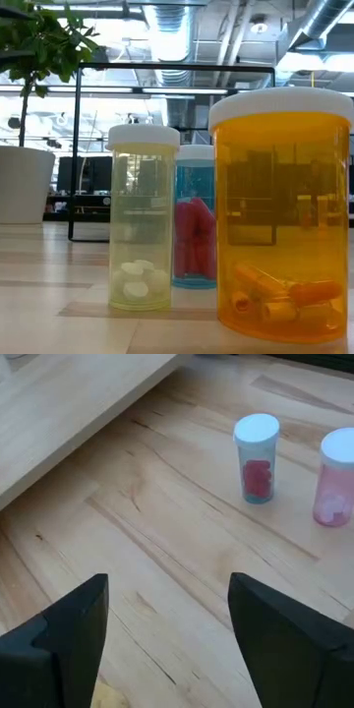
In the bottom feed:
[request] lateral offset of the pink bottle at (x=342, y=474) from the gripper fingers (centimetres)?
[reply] 9.9 centimetres right
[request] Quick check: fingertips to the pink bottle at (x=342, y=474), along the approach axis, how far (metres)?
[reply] 0.078 metres
